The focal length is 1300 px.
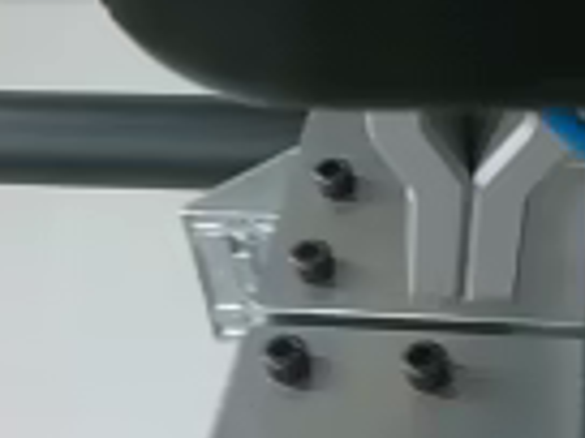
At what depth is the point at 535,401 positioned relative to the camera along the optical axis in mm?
262

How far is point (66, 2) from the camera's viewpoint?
173.2cm

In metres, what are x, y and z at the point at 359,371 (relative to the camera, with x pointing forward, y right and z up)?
(0.275, 0.014, -0.032)

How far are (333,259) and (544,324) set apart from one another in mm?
51

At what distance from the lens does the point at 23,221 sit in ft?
4.658

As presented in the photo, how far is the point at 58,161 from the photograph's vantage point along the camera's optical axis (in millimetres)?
407

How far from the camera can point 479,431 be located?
25.9cm

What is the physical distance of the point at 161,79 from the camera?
1569 mm

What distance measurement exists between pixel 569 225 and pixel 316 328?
6.4 centimetres

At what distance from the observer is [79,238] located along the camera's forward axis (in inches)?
54.42

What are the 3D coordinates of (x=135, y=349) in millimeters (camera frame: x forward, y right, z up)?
(1248, -148, -124)

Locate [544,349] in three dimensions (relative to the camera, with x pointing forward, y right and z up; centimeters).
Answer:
(27.1, 5.3, -2.8)

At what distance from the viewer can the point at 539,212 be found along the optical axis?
304mm

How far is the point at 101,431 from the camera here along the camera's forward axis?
1.180 m
